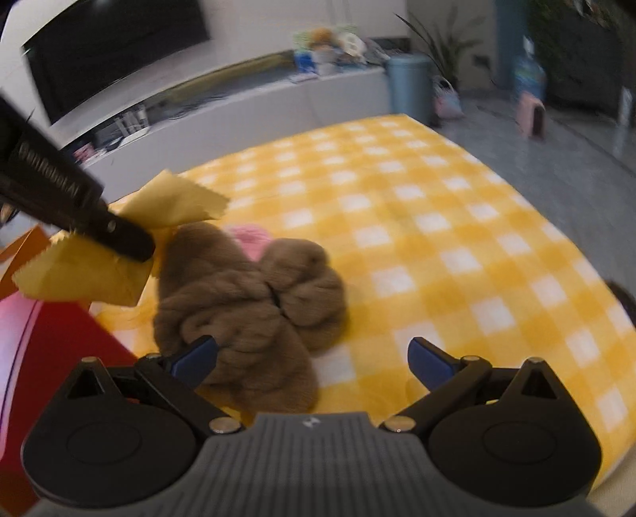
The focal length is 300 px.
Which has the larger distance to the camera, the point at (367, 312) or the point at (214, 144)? point at (214, 144)
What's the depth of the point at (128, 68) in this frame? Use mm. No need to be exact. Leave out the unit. 1067
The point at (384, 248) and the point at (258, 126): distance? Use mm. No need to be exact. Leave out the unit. 1367
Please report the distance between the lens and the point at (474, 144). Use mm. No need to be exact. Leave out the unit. 1109
